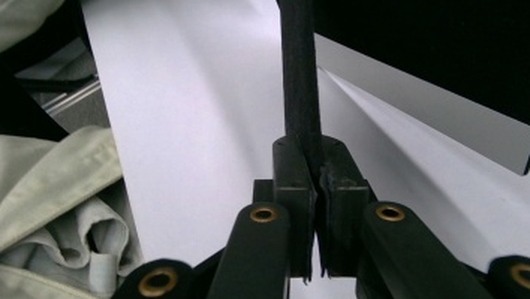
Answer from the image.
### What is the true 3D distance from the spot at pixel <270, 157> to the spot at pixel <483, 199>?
~11.9 cm

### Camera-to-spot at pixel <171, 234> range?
~20.8 cm

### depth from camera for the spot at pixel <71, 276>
~23.7 cm

